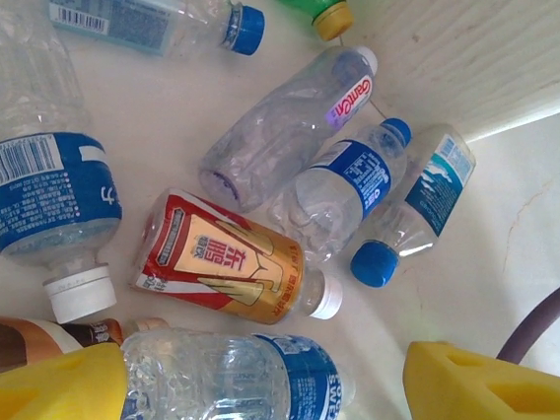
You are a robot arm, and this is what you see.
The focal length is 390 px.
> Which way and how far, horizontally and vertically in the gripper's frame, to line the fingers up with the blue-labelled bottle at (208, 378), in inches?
left by 1, then down by 3
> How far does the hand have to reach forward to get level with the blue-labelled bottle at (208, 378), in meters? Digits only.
0.06
